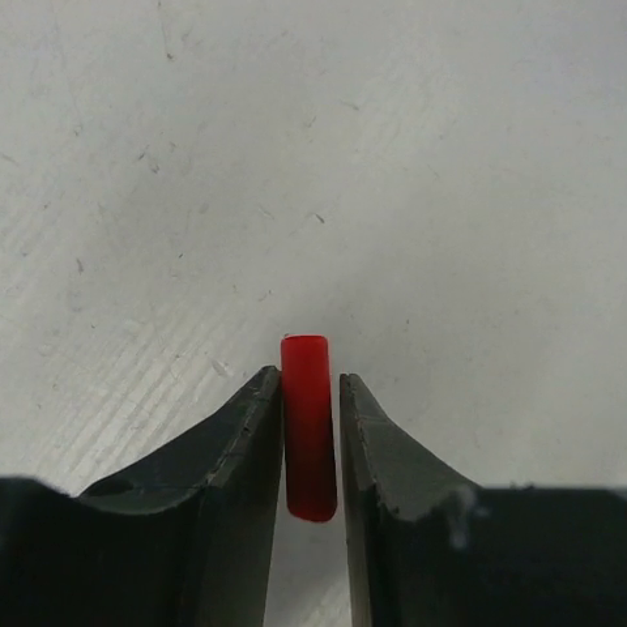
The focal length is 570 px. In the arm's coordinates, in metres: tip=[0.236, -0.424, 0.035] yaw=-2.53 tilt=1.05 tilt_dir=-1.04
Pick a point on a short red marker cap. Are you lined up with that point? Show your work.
Short red marker cap: at (307, 431)
Spot straight below the gripper: (309, 384)
Error right in the picture ≈ -0.001 m
Error up in the picture ≈ -0.012 m
Picture right, in the arm's axes = (cos(yaw), sin(yaw)) = (cos(-2.53), sin(-2.53)) = (-0.819, -0.574)
Picture up, in the arm's axes = (-sin(yaw), cos(yaw)) = (0.574, -0.819)
Move = error right * picture right + error up * picture up = -0.001 * (-0.819, -0.574) + (-0.012) * (0.574, -0.819) = (-0.006, 0.010) m
New position = tip + move = (0.236, -0.424) + (-0.006, 0.010) = (0.230, -0.414) m
Length of the move = sqrt((-0.006)^2 + 0.010^2) = 0.012 m
Lined up (within 0.02 m)? 0.012 < 0.02, so yes
